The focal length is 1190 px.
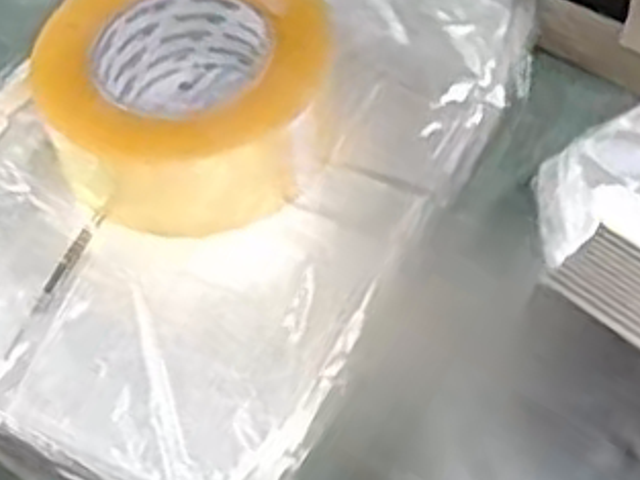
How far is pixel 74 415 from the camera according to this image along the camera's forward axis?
1.576 ft

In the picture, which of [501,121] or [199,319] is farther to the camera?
[501,121]

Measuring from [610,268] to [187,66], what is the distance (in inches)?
13.18

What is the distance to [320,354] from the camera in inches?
19.07

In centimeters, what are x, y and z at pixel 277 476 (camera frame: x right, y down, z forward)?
(-1.6, 9.1, 45.1)

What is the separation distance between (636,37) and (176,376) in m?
0.258

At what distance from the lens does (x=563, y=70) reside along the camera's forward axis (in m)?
0.591

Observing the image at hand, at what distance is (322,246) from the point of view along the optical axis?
51.5cm

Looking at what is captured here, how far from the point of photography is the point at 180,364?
0.485m

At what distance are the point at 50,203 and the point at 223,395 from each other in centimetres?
14.1

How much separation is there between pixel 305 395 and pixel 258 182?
101 mm

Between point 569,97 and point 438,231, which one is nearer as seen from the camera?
point 438,231

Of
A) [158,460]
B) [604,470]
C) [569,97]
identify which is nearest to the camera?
[604,470]

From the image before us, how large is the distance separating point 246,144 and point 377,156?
0.070m

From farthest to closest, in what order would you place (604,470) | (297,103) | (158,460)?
(297,103) → (158,460) → (604,470)

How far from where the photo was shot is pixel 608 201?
0.463 metres

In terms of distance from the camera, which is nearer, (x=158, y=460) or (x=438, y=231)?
(x=158, y=460)

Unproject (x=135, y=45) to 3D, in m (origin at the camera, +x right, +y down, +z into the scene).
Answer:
(-0.087, -0.092, 0.562)

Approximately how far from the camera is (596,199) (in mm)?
466

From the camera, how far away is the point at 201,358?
485 millimetres

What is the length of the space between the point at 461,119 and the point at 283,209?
9.3cm

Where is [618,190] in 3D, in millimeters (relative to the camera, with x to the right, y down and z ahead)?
(117, -19, 465)

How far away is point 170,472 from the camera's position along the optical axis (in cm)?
45.8
